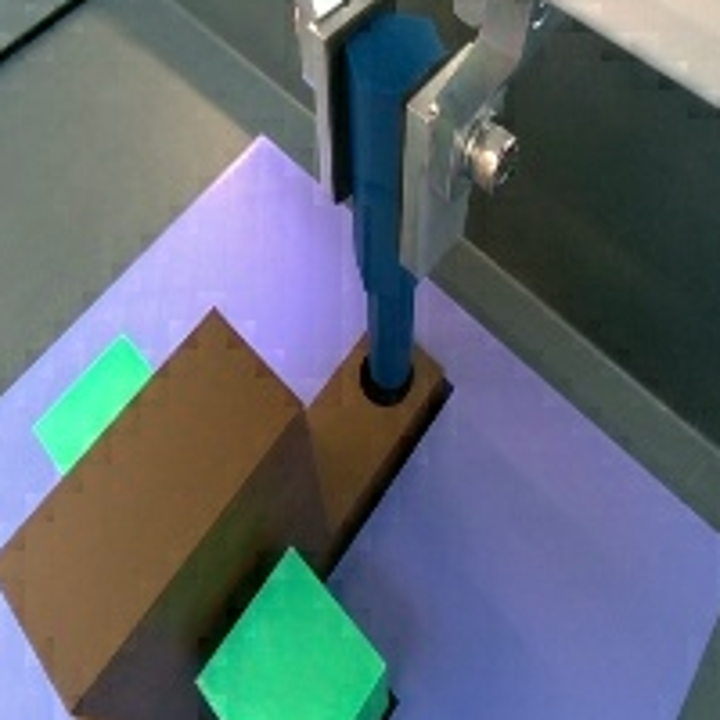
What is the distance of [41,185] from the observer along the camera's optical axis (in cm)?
33.2

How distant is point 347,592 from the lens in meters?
0.183

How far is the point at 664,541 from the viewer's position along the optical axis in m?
0.184

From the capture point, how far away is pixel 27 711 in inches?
6.87

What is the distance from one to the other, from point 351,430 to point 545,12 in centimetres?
12.5

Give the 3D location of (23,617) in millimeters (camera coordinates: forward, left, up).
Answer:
(106, 63, -36)

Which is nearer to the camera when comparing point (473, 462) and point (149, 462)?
point (149, 462)

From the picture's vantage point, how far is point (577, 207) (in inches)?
9.94

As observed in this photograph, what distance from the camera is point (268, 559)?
0.142 m

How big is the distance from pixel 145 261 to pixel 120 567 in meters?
0.150

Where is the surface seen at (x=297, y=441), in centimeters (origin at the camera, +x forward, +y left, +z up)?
(12.6, 1.4, -1.3)

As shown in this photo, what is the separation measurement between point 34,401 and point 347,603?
0.439 feet

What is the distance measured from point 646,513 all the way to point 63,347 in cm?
22.1

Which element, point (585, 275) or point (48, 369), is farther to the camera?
point (585, 275)

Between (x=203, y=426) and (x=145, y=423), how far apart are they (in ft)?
0.042

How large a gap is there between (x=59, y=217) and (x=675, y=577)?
0.329 meters

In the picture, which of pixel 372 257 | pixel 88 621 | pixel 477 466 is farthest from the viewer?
pixel 477 466

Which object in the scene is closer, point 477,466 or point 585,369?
point 477,466

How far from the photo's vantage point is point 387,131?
12.3cm

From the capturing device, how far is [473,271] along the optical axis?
0.294 metres

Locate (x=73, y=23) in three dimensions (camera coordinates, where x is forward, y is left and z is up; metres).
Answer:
(0.390, 0.205, 0.181)

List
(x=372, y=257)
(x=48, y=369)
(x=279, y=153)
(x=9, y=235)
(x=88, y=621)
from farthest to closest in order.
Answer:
(x=9, y=235)
(x=279, y=153)
(x=48, y=369)
(x=372, y=257)
(x=88, y=621)

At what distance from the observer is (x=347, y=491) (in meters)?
0.188
